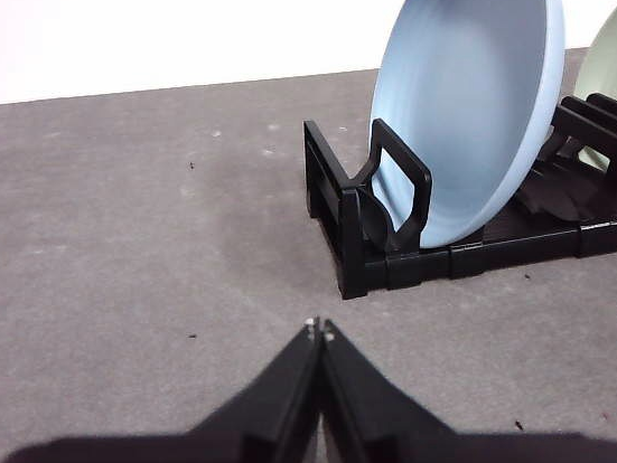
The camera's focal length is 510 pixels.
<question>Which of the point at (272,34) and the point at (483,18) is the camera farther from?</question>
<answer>The point at (272,34)</answer>
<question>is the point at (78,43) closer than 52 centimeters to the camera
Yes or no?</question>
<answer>No</answer>
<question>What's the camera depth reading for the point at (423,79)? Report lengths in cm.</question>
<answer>38.5 centimeters</answer>
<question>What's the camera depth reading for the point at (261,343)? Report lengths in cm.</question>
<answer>29.2 centimeters</answer>
